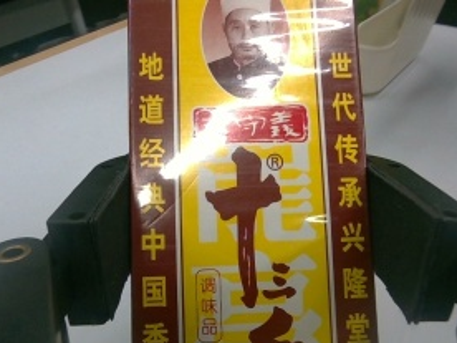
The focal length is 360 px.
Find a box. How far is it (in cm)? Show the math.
Position in the image: (252, 279)
Edge pixels: (134, 199), (367, 197)
Apparent size = √((367 - 134)² + (199 - 197)²) = 233 px
Real size ≈ 5.3 cm
Distance from the camera = focal length · real size / apparent size = 360 · 5.3 / 233 = 8.2 cm
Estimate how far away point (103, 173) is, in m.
0.083
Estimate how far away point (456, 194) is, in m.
0.250
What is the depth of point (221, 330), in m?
0.078
